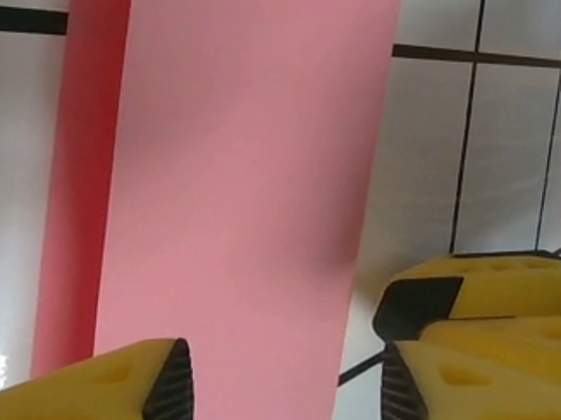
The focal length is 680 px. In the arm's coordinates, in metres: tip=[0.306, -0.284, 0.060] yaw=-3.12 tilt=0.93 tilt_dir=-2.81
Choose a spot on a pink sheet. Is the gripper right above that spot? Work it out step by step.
Pink sheet: pixel (205, 209)
Where the gripper would land: (84, 281)
Offset right in the picture ≈ 0.029 m
Offset up in the picture ≈ 0.006 m
Picture right, in the arm's axes = (cos(yaw), sin(yaw)) = (cos(-3.12), sin(-3.12)) = (-1.000, -0.022)
Picture up, in the arm's axes = (-sin(yaw), cos(yaw)) = (0.022, -1.000)
Move = offset right * picture right + offset up * picture up = 0.029 * (-1.000, -0.022) + 0.006 * (0.022, -1.000) = (-0.029, -0.007) m
Target = tip + move = (0.306, -0.284) + (-0.029, -0.007) = (0.277, -0.291) m
Length of the move = sqrt((-0.029)^2 + (-0.007)^2) = 0.030 m
Lined up (within 0.02 m)? 0.030 >= 0.02, so no
